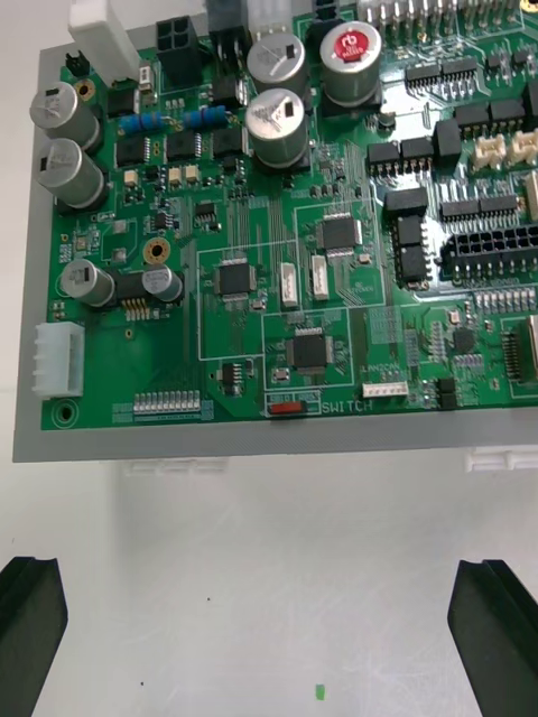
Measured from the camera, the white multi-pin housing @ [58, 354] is 5.4 inches away.
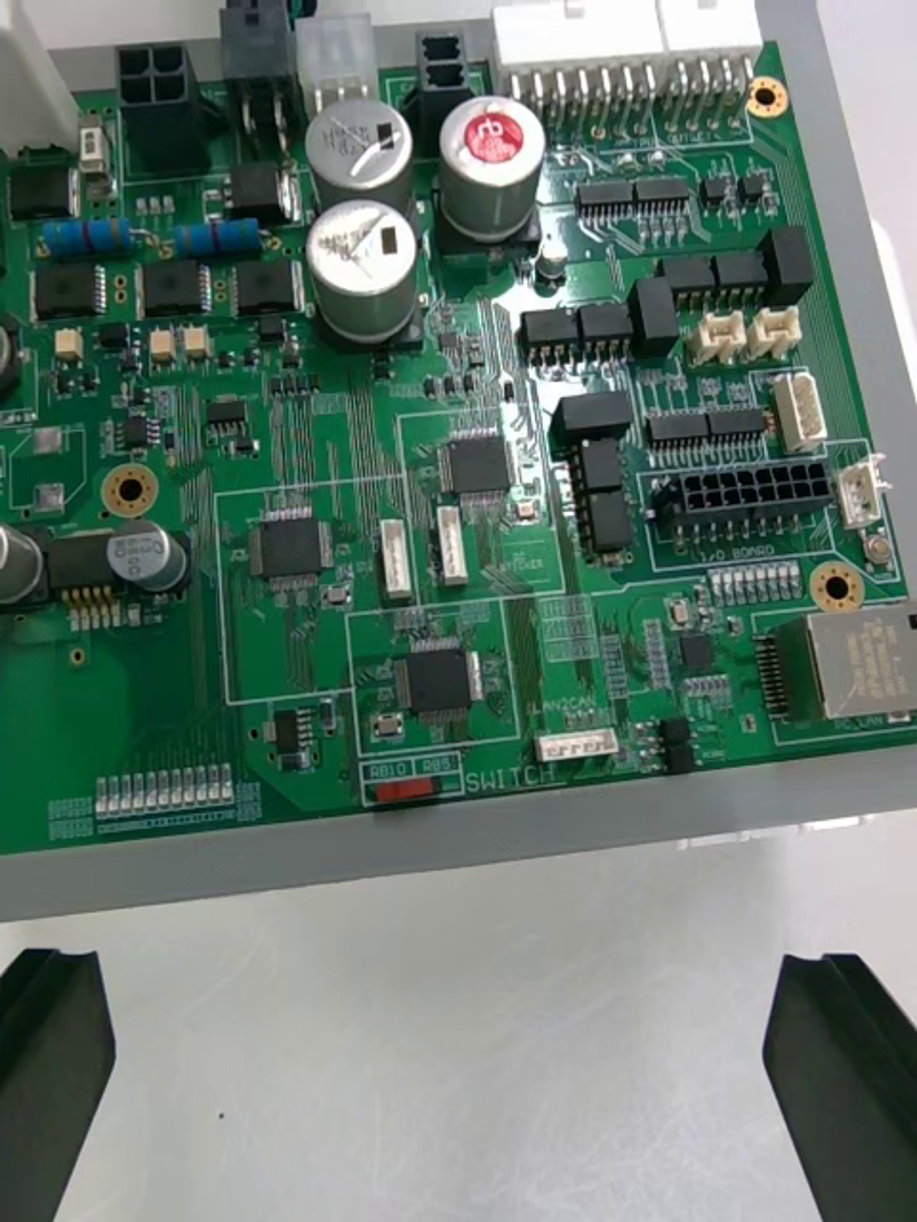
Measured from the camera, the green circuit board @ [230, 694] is 4.8 inches away.
